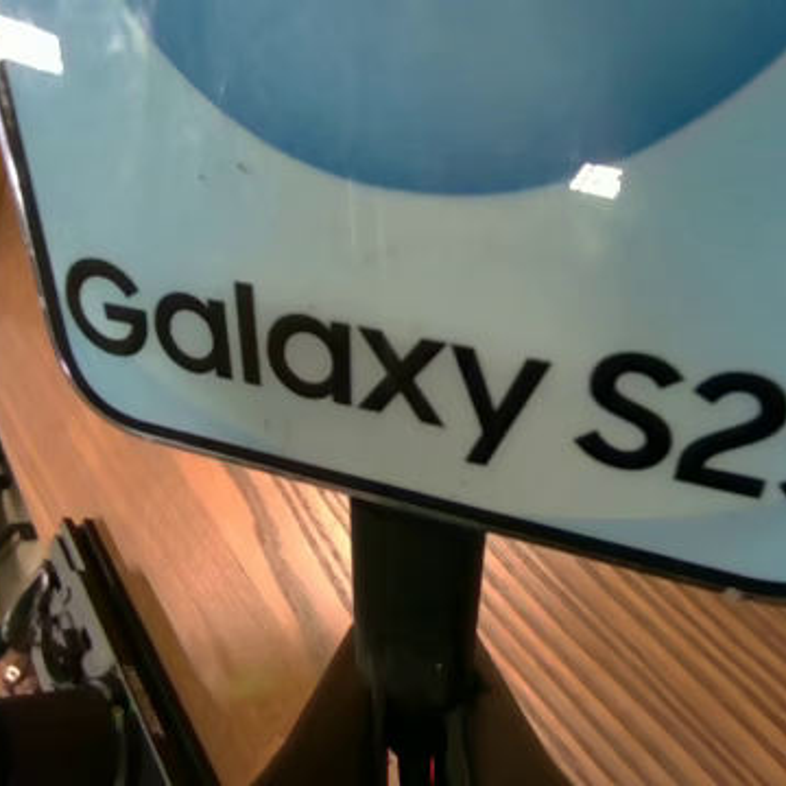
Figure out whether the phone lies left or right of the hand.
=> Right
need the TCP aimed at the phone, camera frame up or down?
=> Up
